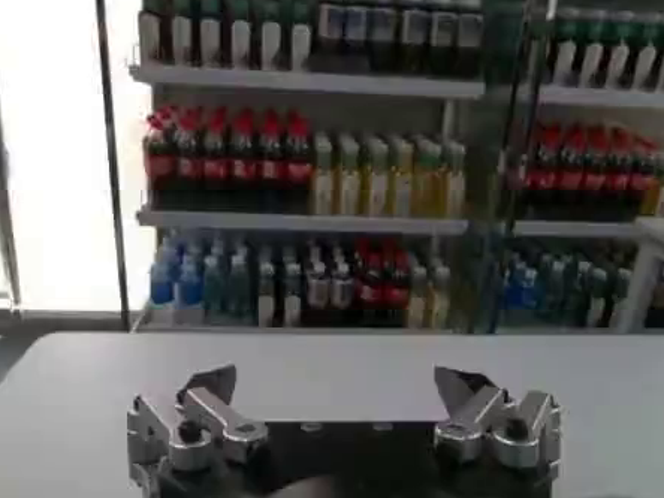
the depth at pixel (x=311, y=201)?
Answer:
132.4 cm
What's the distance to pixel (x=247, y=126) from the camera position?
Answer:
128.7 cm
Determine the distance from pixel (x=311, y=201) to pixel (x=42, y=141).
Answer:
115.9 cm
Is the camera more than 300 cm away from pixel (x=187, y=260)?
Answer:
no
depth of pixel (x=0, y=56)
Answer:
168.2 cm
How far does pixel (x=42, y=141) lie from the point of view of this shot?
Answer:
178.8 cm
